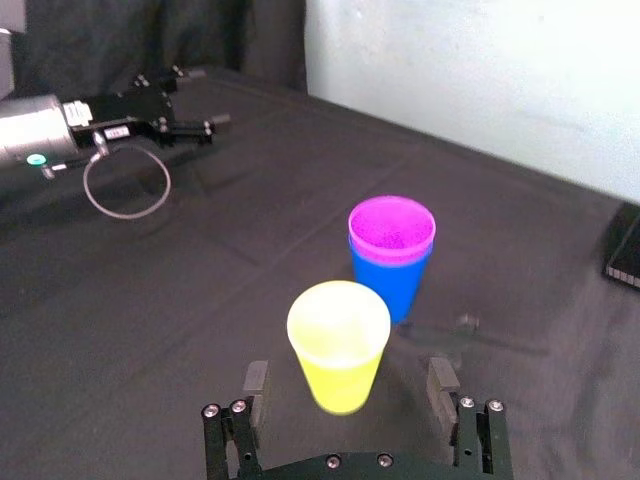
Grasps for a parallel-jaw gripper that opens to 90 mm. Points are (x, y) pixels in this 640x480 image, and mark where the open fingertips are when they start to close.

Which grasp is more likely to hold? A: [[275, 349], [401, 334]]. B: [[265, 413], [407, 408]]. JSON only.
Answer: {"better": "A", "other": "slips"}

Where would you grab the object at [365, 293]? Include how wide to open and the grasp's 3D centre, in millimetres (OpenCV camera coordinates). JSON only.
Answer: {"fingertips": [[276, 347], [402, 345]], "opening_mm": 83, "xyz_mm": [10, 67, 262]}

